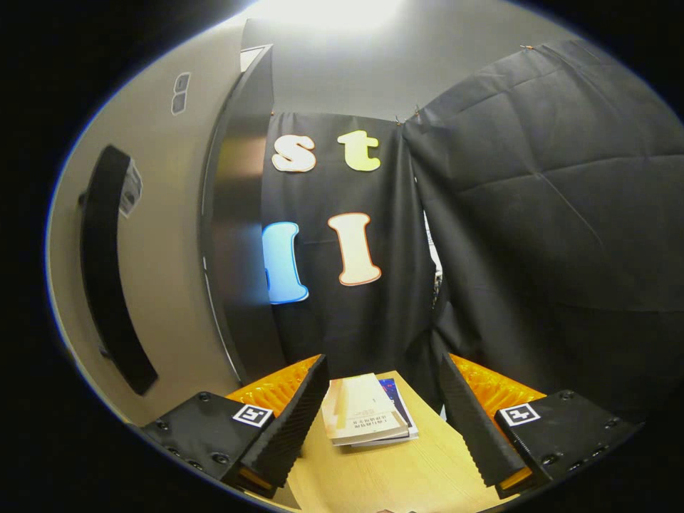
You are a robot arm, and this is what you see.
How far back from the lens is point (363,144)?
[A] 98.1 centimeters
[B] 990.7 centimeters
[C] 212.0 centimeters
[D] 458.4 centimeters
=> [A]
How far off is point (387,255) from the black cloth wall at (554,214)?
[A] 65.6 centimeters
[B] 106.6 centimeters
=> [A]
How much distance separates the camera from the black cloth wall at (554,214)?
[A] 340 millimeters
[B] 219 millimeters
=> [A]
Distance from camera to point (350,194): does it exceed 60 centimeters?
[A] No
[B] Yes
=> [B]
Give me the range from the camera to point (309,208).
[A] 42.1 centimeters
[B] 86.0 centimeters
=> [B]
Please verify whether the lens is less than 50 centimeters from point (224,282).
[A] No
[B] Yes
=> [B]
